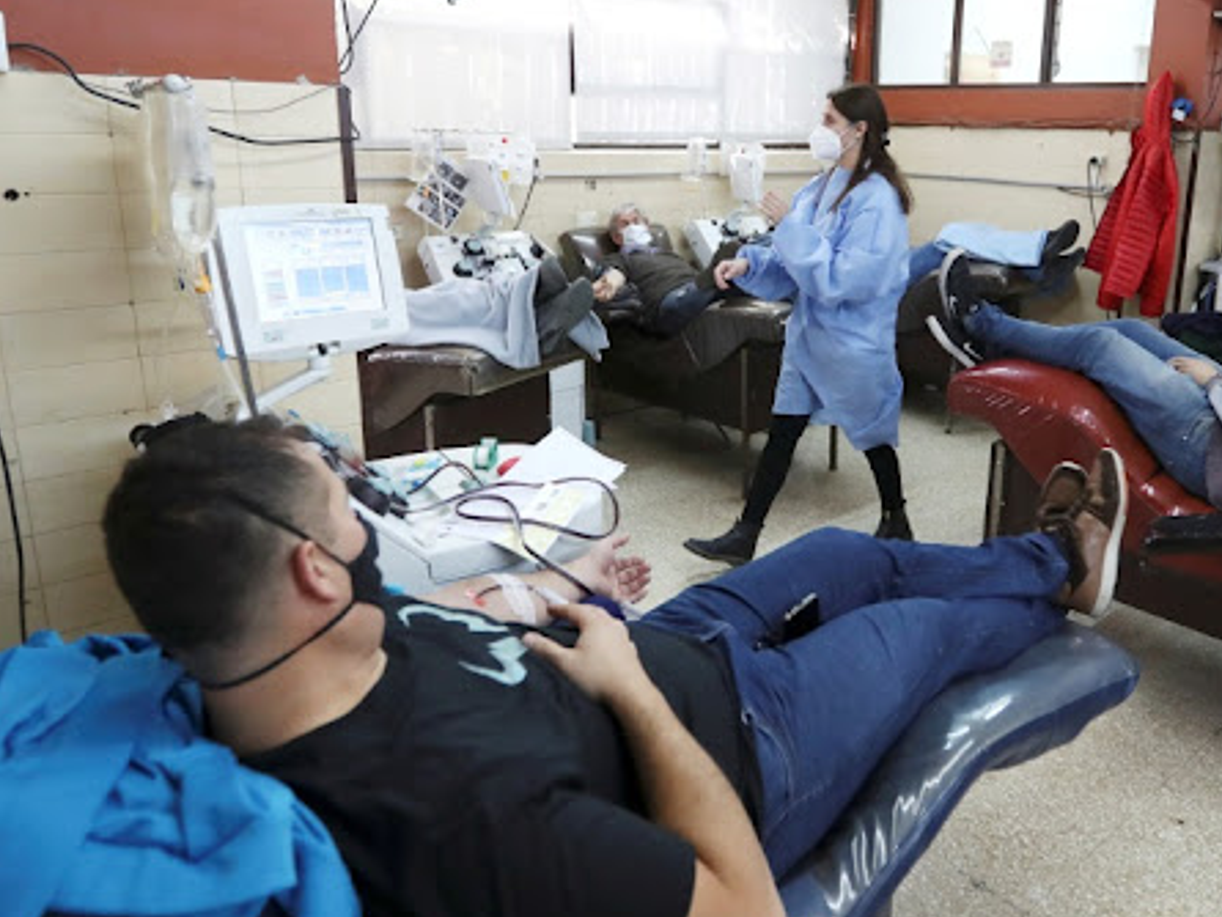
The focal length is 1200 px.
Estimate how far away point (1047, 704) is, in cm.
167.6
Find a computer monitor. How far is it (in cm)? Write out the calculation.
Pixel: (306, 281)
Opposite edges: (215, 281), (402, 281)
Span in the image = 402 - 215 = 187 px
Actual span ≈ 28.6 cm
Depth = focal length * actual span / span in the image = 1200 * 28.6 / 187 = 183.5 cm
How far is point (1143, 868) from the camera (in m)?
2.00
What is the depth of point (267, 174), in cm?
205.1
